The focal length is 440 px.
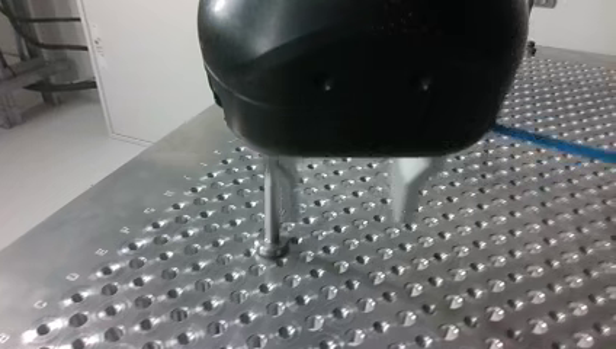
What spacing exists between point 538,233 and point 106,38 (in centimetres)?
148.8

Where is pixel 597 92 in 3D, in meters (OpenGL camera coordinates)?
(0.307, 0.098, -0.475)

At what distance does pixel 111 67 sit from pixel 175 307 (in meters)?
1.48

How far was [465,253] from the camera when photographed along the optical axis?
0.853ft

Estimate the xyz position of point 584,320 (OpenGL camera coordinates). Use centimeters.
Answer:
(13.6, -6.8, -22.1)

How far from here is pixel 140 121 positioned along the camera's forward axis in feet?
5.14

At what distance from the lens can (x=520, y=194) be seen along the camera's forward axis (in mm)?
310

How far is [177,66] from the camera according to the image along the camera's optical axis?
1389mm

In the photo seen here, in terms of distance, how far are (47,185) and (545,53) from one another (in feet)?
4.66

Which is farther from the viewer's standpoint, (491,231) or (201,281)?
(491,231)

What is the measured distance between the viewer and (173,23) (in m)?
1.32

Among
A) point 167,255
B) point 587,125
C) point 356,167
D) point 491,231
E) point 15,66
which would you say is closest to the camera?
point 167,255

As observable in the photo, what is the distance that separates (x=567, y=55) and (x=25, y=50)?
1860 millimetres

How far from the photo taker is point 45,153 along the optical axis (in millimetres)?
1557

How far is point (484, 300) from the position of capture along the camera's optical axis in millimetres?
228

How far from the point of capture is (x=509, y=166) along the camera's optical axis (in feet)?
1.11

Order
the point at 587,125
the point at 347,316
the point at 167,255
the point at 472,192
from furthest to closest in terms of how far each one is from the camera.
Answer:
the point at 587,125
the point at 472,192
the point at 167,255
the point at 347,316

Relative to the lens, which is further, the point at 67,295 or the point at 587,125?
the point at 587,125

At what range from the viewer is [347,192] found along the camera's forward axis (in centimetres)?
30.1

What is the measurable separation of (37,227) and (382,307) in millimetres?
200

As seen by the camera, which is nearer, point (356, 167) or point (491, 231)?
point (491, 231)

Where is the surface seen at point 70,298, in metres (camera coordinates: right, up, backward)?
(-0.117, -0.056, -0.216)

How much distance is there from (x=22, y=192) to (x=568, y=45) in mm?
1549
